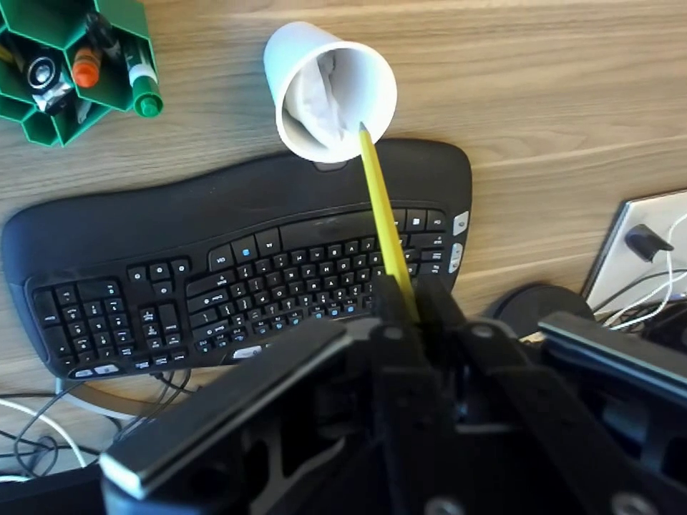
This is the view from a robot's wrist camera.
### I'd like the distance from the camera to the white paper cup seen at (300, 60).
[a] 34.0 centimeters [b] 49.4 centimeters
[a]

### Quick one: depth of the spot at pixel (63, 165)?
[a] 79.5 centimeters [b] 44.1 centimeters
[b]

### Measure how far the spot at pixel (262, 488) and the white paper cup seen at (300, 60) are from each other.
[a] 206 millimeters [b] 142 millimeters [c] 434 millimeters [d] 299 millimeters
[d]

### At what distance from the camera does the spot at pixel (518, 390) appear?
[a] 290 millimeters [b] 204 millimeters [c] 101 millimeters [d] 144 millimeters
[c]

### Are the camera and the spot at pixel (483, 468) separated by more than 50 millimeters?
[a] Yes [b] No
[a]

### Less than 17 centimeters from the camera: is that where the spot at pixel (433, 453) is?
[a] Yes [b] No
[a]

